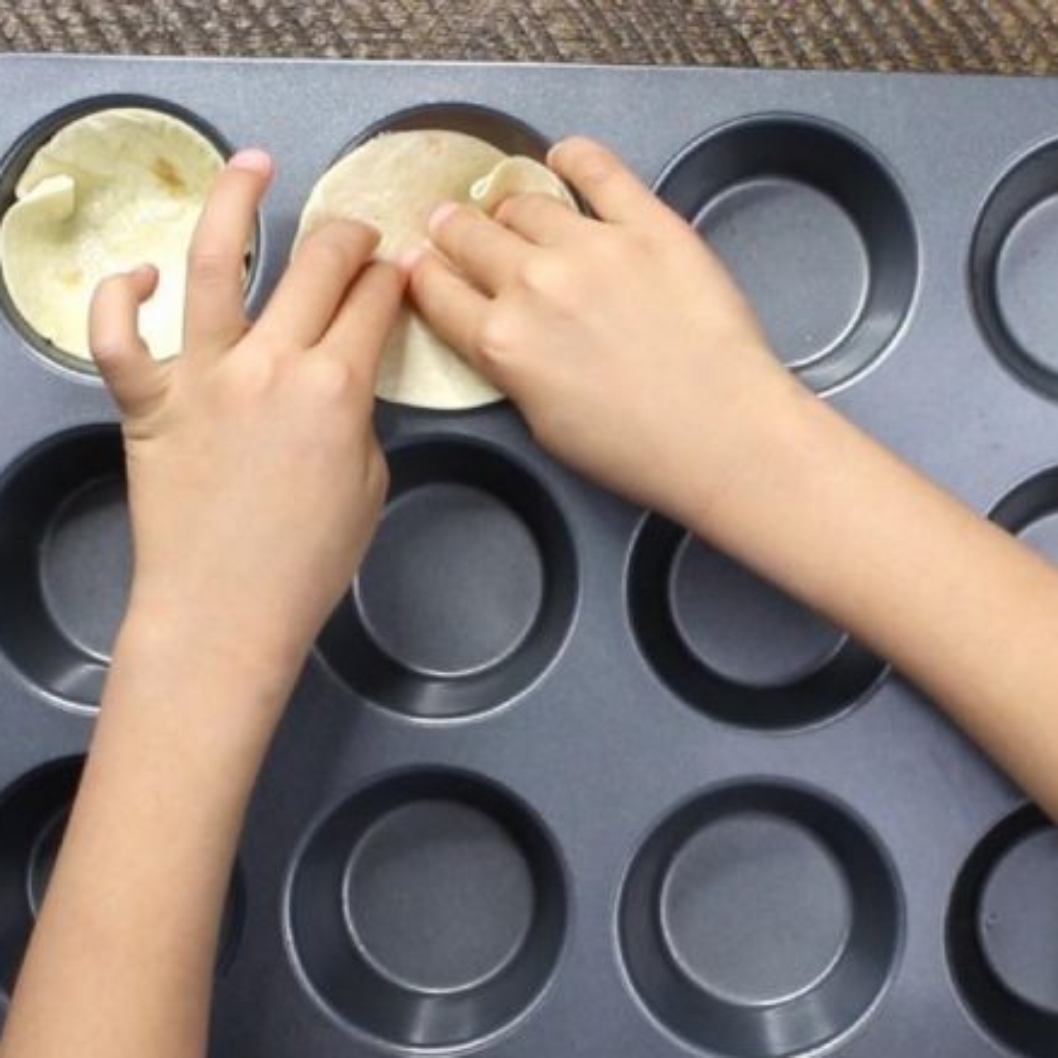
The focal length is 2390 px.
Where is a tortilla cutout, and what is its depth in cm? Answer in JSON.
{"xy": [403, 225], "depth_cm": 58.0}
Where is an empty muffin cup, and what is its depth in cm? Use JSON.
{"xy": [427, 909], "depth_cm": 60.7}
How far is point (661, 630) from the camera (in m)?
0.61
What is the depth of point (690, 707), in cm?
58.0
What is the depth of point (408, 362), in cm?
57.4
